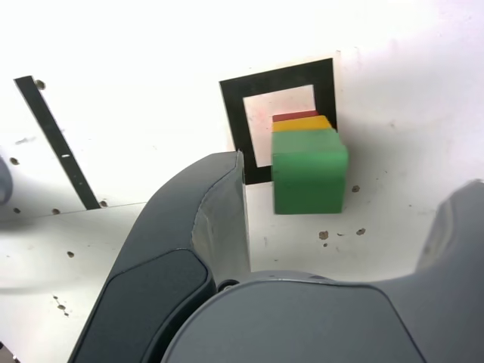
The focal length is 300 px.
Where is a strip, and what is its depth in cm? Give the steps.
Position in the image: (26, 83)
Endpoints: (22, 77), (93, 208)
Span in the image = √((93 − 22)² + (208 − 77)²) = 149 px
Physical span ≈ 14.9 cm
Depth = focal length × physical span ÷ span in the image = 300 × 14.9 ÷ 149 = 30.0 cm
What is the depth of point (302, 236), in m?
0.333
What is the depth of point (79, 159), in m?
0.310
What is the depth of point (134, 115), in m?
0.281
